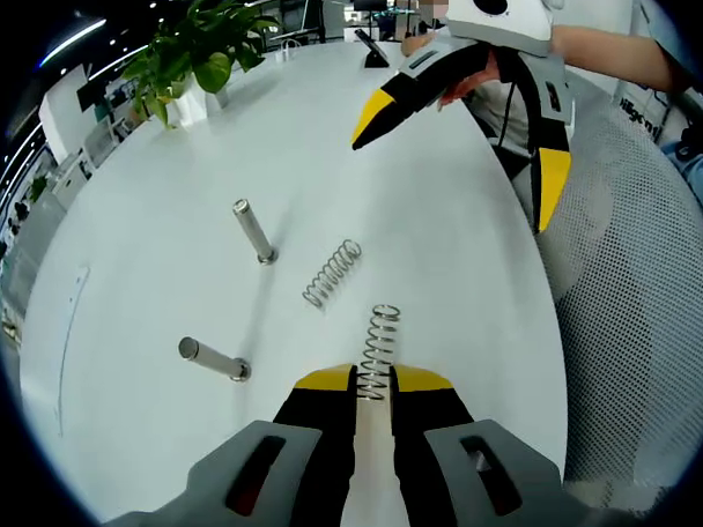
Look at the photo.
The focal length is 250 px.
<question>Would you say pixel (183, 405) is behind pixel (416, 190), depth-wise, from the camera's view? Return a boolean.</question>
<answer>False</answer>
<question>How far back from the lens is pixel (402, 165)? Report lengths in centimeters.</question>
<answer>About 25.0 centimeters from the camera.</answer>
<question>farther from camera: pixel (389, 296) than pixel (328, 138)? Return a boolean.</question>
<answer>False</answer>
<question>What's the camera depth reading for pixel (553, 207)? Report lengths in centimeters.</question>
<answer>About 9.6 centimeters.</answer>
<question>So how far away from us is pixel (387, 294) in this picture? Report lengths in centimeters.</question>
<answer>Roughly 17.0 centimeters.</answer>
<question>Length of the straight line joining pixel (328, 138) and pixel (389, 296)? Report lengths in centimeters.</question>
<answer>roughly 23.2 centimeters</answer>
